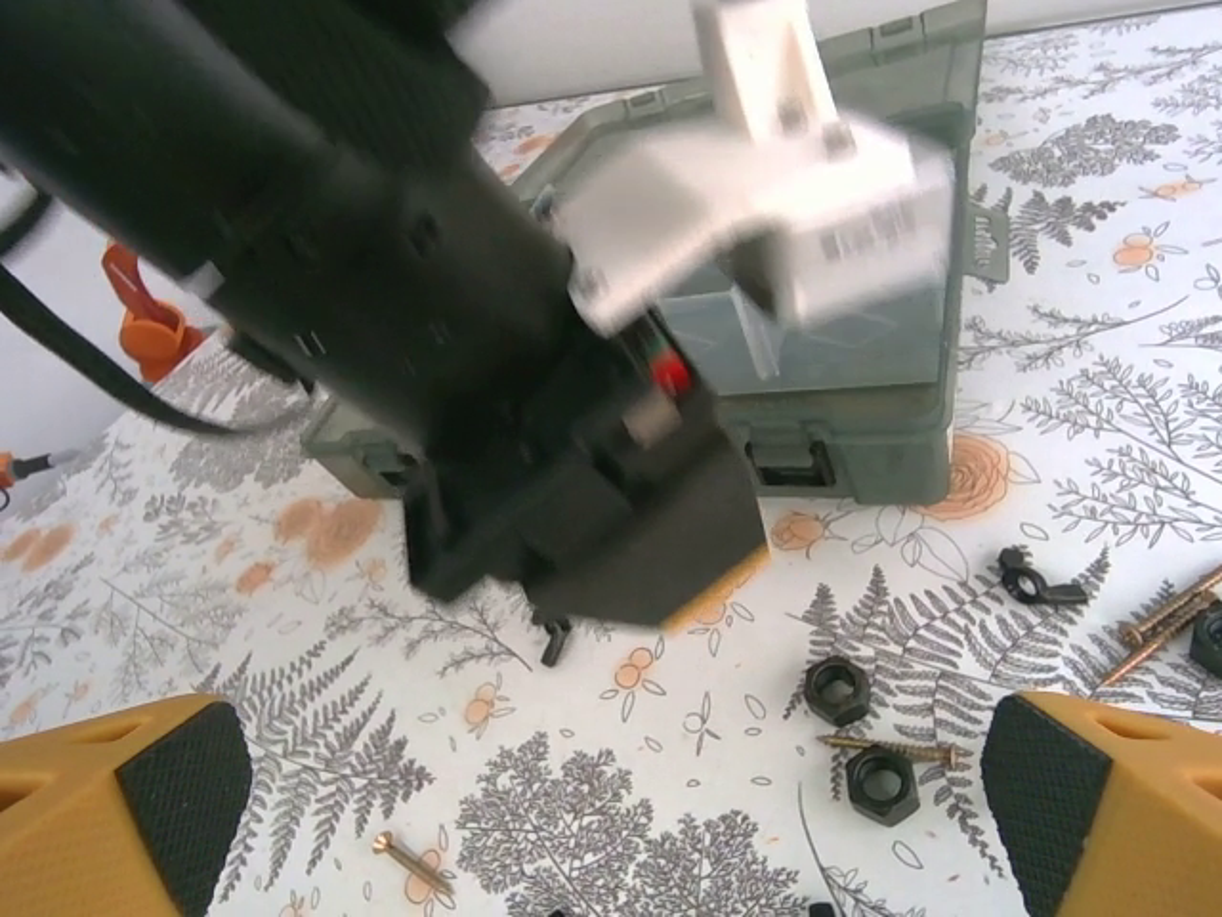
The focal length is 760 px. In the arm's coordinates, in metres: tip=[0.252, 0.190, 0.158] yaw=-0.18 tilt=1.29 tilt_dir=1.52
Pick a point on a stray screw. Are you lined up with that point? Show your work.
Stray screw: pixel (411, 860)
Where the gripper would land if it went straight down: below the image
Offset right in the image ≈ -0.136 m
Offset up in the image ≈ 0.043 m
Image right, in the arm's axes = (cos(yaw), sin(yaw)) = (cos(-0.18), sin(-0.18)) = (0.984, -0.179)
Image up, in the arm's axes = (-sin(yaw), cos(yaw)) = (0.179, 0.984)
Move = offset right * image right + offset up * image up = -0.136 * (0.984, -0.179) + 0.043 * (0.179, 0.984) = (-0.126, 0.067) m
Goal = tip + move = (0.252, 0.190) + (-0.126, 0.067) = (0.126, 0.257) m
Length of the move = sqrt((-0.126)^2 + 0.067^2) = 0.143 m
Lined up (within 0.02 m)? 0.143 >= 0.02, so no
